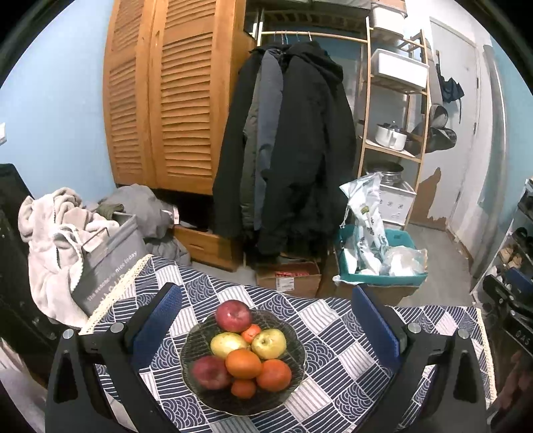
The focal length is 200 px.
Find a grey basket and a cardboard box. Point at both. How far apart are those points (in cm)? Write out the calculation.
Grey basket: pixel (115, 256), depth ≈ 47.8 cm
Cardboard box: pixel (304, 286), depth ≈ 84.7 cm
Difference in the image plane ≈ 63.3 cm
Depth difference = 84.7 − 47.8 = 36.9 cm
Distance = √(difference in the image plane² + depth difference²) = √(63.3² + 36.9²) = 73.3 cm
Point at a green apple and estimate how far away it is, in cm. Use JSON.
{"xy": [269, 343], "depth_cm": 32.9}
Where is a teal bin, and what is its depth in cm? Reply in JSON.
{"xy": [398, 238], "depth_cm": 77.6}
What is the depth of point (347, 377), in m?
0.31
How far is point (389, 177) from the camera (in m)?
0.82
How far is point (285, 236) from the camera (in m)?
0.71
